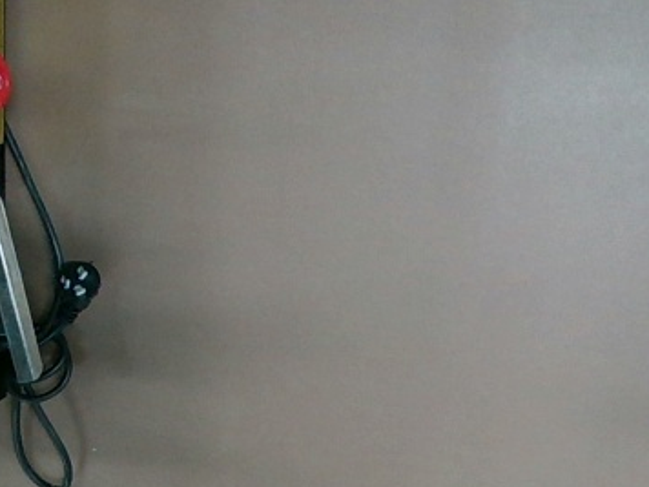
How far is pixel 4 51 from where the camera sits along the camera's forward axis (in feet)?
1.951

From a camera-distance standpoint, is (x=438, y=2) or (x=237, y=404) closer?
(x=438, y=2)

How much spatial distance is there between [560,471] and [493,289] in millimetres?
182

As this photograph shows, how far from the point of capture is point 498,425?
24.29 inches

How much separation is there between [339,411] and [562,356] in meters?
0.202

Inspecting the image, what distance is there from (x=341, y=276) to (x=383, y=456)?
0.563ft

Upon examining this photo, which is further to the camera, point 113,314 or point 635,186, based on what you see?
point 113,314

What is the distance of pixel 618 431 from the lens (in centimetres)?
61.0

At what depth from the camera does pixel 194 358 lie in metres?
0.630

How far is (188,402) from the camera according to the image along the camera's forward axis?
63.7 centimetres

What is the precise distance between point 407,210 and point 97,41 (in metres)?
0.288

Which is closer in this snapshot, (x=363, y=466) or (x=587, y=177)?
(x=587, y=177)

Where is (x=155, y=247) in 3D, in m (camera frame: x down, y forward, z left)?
(0.004, 0.618, 0.145)

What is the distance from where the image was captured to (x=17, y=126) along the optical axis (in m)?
0.609

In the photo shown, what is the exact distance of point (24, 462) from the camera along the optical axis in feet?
2.148

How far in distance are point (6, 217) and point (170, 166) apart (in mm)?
134

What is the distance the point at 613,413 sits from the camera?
0.607 metres

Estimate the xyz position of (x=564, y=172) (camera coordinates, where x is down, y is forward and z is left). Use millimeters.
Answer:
(-58, 581, -198)

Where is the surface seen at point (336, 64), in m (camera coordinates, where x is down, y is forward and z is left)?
(-0.143, 0.584, -0.010)

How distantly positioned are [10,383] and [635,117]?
0.576 metres

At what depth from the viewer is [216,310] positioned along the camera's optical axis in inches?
24.50
